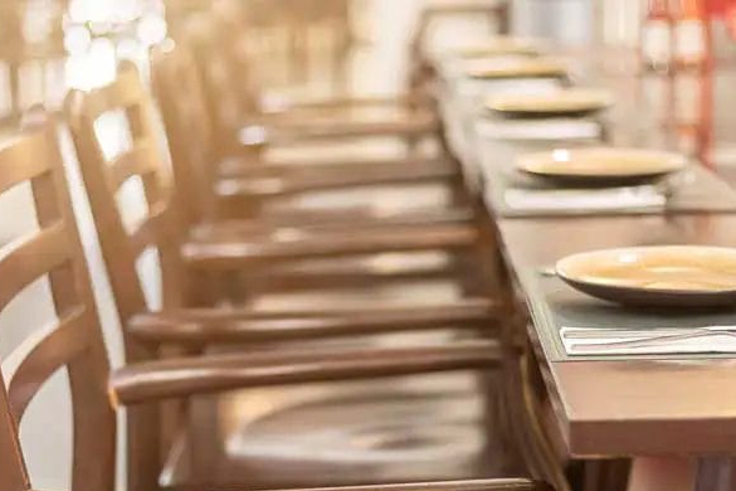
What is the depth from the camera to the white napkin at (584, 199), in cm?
330.4
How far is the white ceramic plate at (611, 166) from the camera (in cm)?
352.6
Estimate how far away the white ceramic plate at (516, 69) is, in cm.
556.2
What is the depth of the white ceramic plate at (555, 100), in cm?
436.8
